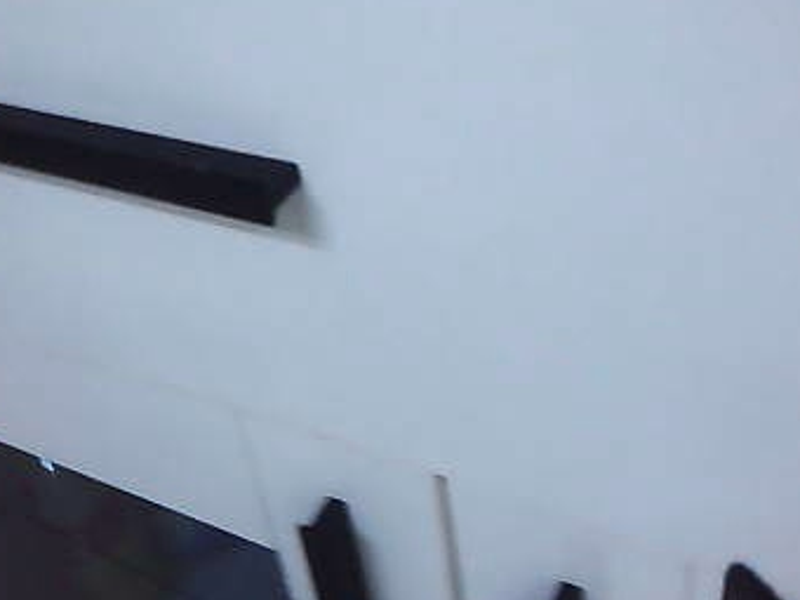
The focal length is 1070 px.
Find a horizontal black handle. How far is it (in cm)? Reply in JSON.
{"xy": [187, 175], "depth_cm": 25.5}
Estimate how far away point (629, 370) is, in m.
0.236
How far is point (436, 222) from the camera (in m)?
0.240
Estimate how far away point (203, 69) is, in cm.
24.8
